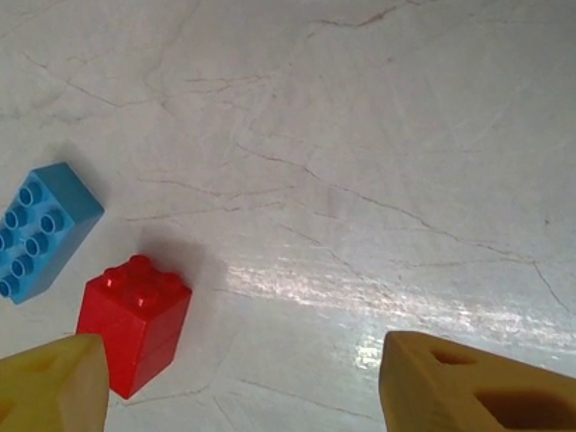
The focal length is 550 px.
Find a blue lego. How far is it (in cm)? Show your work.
Pixel: (53, 211)
Edge pixels: (7, 209), (71, 257)
Apparent span = sqrt((71 - 7)**2 + (257 - 209)**2) = 80 px
Actual span ~ 3.6 cm
Distance from the camera = focal length * actual span / apparent span = 550 * 3.6 / 80 = 24.8 cm
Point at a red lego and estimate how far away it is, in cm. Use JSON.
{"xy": [135, 305], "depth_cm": 21.0}
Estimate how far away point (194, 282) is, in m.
0.229
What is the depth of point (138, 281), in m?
0.223
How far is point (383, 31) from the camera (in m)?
0.175
